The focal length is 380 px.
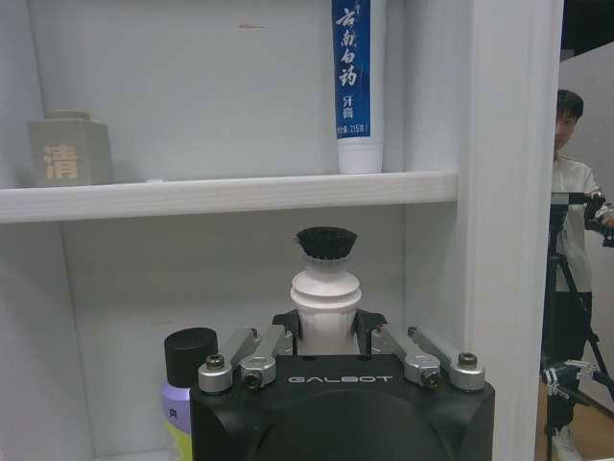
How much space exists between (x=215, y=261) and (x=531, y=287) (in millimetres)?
220

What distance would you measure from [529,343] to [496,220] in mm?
76

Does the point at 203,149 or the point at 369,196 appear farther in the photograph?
the point at 203,149

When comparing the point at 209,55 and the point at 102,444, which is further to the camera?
the point at 102,444

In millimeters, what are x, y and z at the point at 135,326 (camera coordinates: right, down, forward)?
(-139, 73, 303)

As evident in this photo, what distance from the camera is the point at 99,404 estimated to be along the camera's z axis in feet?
1.01

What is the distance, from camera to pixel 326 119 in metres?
0.29

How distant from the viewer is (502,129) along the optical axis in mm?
199

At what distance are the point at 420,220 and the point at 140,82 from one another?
22.8cm

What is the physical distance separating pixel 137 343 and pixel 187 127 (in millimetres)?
177

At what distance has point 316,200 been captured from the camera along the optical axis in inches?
8.42

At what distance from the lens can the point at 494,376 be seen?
21.8 centimetres

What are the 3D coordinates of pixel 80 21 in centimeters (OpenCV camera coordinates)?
(-15.9, -14.9, 26.1)

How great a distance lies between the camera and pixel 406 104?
0.951 feet

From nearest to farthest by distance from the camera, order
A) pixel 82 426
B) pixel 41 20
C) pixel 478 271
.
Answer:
pixel 478 271, pixel 41 20, pixel 82 426

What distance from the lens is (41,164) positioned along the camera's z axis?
229mm

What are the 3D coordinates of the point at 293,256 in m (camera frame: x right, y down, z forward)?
(-0.012, 0.018, 0.310)

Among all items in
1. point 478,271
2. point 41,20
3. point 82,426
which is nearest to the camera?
point 478,271

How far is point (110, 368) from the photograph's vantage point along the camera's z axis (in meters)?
0.30

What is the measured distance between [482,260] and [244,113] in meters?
0.19

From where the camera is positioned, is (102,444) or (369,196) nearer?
(369,196)

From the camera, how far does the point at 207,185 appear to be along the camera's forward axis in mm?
204

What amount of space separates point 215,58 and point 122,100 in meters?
0.07
